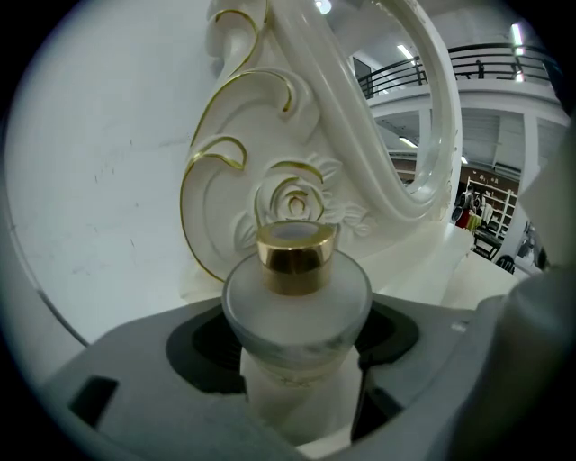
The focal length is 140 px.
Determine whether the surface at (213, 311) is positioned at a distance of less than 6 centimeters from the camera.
nope

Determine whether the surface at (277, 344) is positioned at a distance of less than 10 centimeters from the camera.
yep

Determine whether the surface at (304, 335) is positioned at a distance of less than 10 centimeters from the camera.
yep

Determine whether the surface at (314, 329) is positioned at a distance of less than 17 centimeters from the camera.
yep

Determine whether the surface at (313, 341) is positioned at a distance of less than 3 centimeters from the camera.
nope

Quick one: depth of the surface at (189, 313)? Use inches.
approximately 2.7 inches

